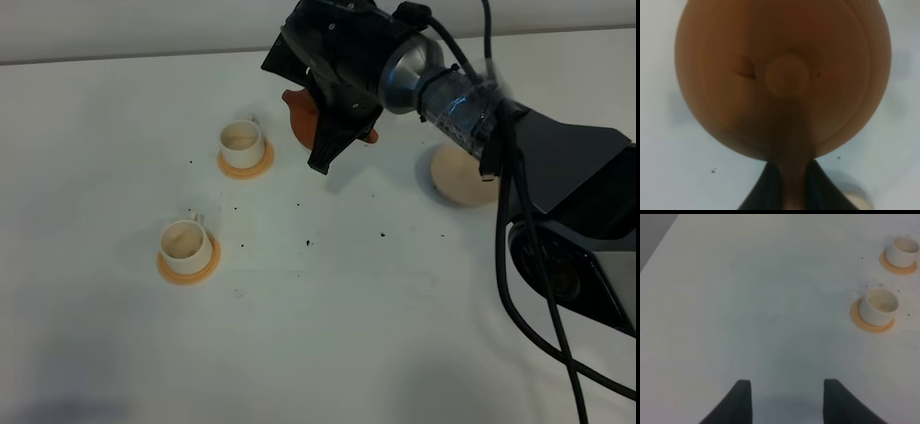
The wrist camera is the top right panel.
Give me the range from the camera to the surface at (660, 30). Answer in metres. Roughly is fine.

Approx. 0.17 m.

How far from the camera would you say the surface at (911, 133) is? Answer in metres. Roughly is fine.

Approx. 0.27 m.

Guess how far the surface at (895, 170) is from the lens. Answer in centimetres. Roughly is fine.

Approx. 26 cm.

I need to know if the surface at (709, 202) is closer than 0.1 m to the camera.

No.

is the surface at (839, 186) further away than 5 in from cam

Yes.

